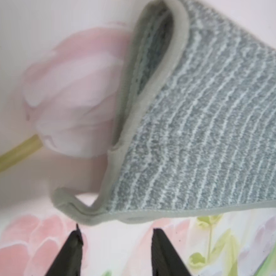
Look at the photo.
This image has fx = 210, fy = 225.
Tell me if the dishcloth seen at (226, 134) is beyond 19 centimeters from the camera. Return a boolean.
False
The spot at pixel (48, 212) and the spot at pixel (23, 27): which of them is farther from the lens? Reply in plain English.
My answer is the spot at pixel (48, 212).
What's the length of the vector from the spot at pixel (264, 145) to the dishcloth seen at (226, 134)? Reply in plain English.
Somewhere around 4.9 centimeters.
